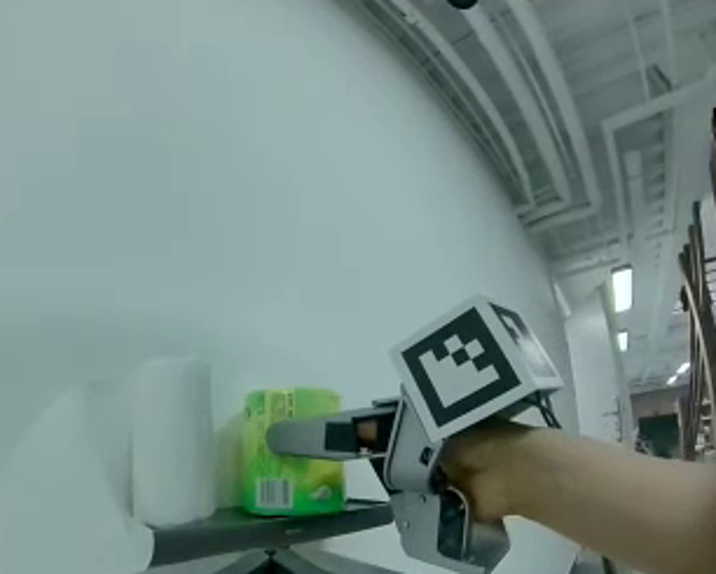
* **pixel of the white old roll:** [171, 441]
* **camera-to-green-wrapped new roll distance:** 23 centimetres
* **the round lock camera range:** not in the image
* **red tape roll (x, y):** can't see any red tape roll
